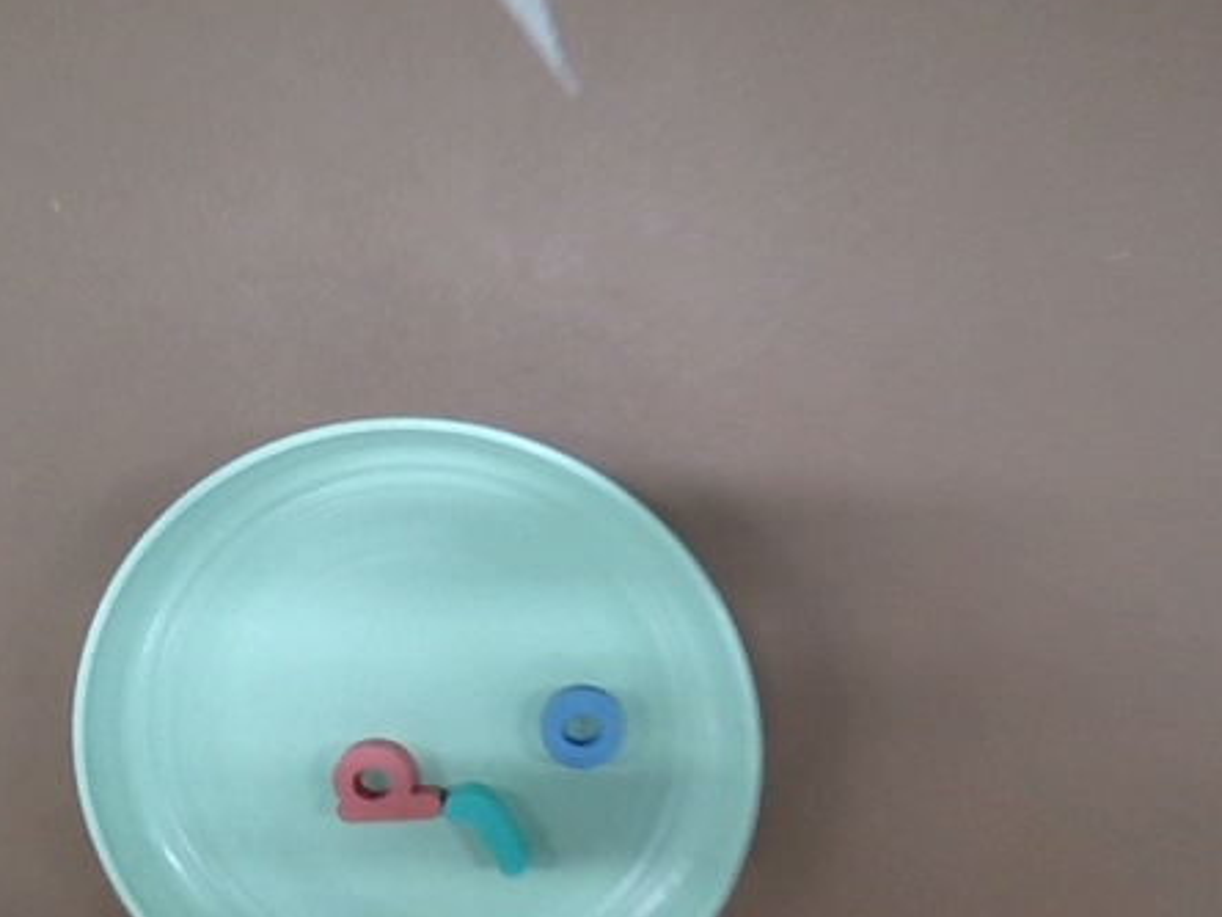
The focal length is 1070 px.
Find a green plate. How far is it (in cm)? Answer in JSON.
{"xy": [238, 640], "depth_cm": 31.9}
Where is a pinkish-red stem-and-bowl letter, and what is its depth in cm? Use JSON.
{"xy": [381, 780], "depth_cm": 33.1}
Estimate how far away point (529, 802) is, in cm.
33.2
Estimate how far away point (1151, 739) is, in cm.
33.3
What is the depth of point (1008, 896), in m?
0.344
